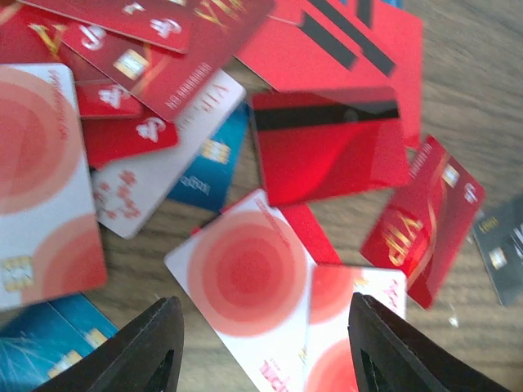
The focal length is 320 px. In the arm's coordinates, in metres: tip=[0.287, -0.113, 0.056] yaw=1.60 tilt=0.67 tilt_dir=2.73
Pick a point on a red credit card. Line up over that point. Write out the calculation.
Red credit card: pixel (417, 237)
Where the gripper would land: (233, 296)
Offset right in the image ≈ 0.102 m
Offset up in the image ≈ 0.025 m
Image right, in the arm's axes = (cos(yaw), sin(yaw)) = (cos(1.60), sin(1.60)) = (-0.029, 1.000)
Image up, in the arm's axes = (-sin(yaw), cos(yaw)) = (-1.000, -0.029)
Move = offset right × image right + offset up × image up = 0.102 × (-0.029, 1.000) + 0.025 × (-1.000, -0.029) = (-0.028, 0.101) m
Target = tip + move = (0.287, -0.113) + (-0.028, 0.101) = (0.259, -0.012) m
Length of the move = √((-0.028)² + 0.101²) = 0.105 m
Lined up to begin with (within 0.02 m)? 0.105 ≥ 0.02, so no
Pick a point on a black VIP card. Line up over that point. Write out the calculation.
Black VIP card: pixel (498, 232)
Where the gripper would land: (233, 296)
Offset right in the image ≈ 0.165 m
Offset up in the image ≈ 0.028 m
Image right, in the arm's axes = (cos(yaw), sin(yaw)) = (cos(1.60), sin(1.60)) = (-0.029, 1.000)
Image up, in the arm's axes = (-sin(yaw), cos(yaw)) = (-1.000, -0.029)
Move = offset right × image right + offset up × image up = 0.165 × (-0.029, 1.000) + 0.028 × (-1.000, -0.029) = (-0.033, 0.164) m
Target = tip + move = (0.287, -0.113) + (-0.033, 0.164) = (0.254, 0.051) m
Length of the move = √((-0.033)² + 0.164²) = 0.167 m
Lined up to begin with (within 0.02 m)? 0.167 ≥ 0.02, so no
